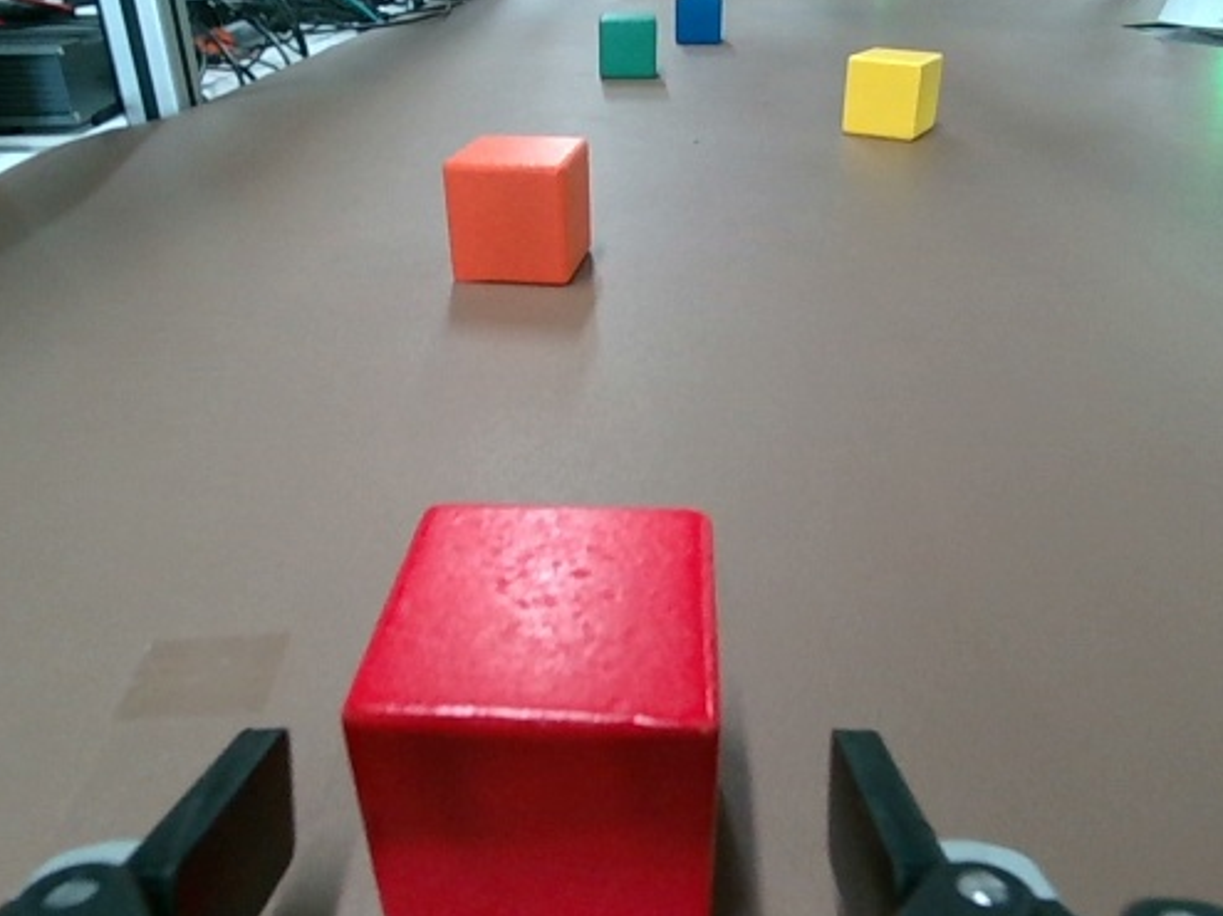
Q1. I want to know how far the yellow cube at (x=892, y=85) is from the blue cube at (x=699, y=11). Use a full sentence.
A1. As the crow flies, the yellow cube at (x=892, y=85) to the blue cube at (x=699, y=11) is 46.6 cm.

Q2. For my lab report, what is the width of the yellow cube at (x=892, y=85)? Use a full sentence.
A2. A gripper closing on the yellow cube at (x=892, y=85) needs an opening of about 5.7 cm.

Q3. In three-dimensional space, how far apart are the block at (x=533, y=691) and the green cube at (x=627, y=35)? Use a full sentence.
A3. The green cube at (x=627, y=35) lies at a distance from the block at (x=533, y=691) of about 77.3 cm.

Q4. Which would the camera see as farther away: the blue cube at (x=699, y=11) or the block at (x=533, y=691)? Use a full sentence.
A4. Depth comparison of the blue cube at (x=699, y=11) and the block at (x=533, y=691): the farther is the blue cube.

